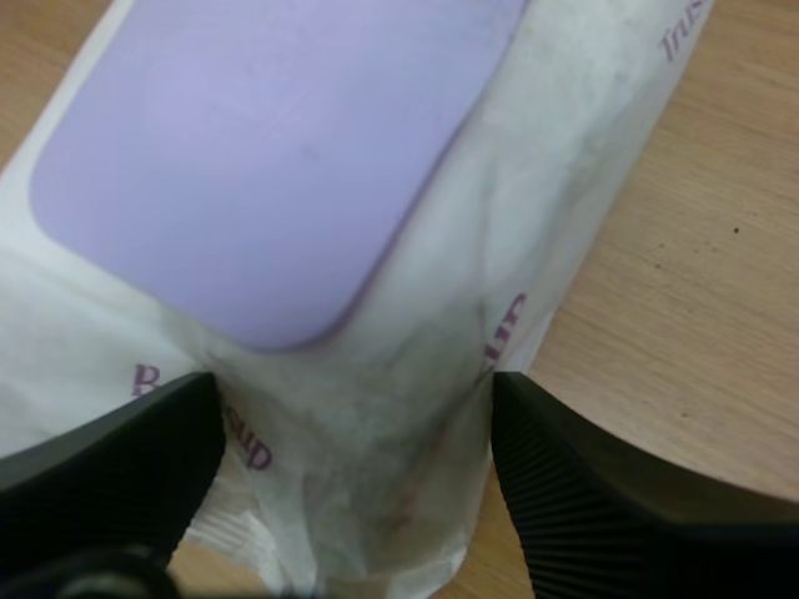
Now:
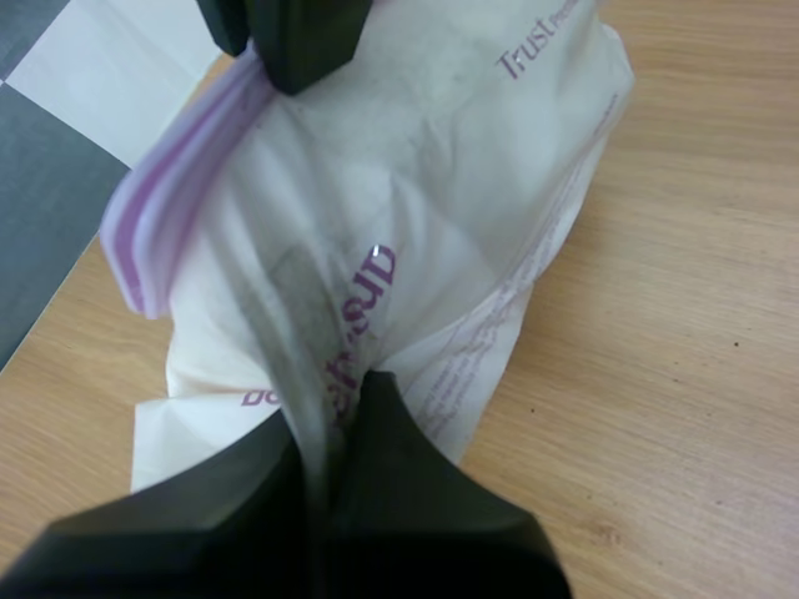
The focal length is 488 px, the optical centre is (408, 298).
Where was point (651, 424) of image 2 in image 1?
[619, 316]
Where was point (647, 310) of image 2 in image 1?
[635, 180]
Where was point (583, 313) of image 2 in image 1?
hidden
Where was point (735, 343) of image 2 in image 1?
[736, 229]
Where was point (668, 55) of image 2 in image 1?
out of view
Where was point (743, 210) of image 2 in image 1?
[771, 74]
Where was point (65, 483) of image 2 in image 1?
out of view
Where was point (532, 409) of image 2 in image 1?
hidden
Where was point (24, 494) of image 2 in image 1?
out of view
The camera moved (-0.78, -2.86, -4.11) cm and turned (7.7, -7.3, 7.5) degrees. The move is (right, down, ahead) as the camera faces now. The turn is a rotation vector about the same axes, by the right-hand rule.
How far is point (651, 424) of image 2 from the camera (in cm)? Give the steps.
Match in image 1: (619, 316)
Lens distortion: small
Without the rotation = (619, 316) rotated by (-7.7, 7.3, -7.5) degrees = (705, 351)
Disparity in y = 351 − 424 = -73 px
Pixels from centre = 351 − 298 = 53 px
Depth = (focal length × move down − pixels from centre × move ahead) ÷ disparity = (488 × (-2.86) − 53 × (-4.11)) ÷ (-73) = (-1395.68 − (-217.83)) ÷ (-73) = -1177.85 ÷ (-73) = 16.1 cm
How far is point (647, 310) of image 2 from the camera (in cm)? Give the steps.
Match in image 1: (635, 180)
Lens distortion: small
Without the rotation = (635, 180) rotated by (-7.7, 7.3, -7.5) degrees = (694, 208)
Disparity in y = 208 − 310 = -102 px
Pixels from centre = 208 − 298 = -90 px
Depth = (focal length × move down − pixels from centre × move ahead) ÷ disparity = (488 × (-2.86) − (-90) × (-4.11)) ÷ (-102) = (-1395.68 − 369.9) ÷ (-102) = -1765.58 ÷ (-102) = 17.3 cm
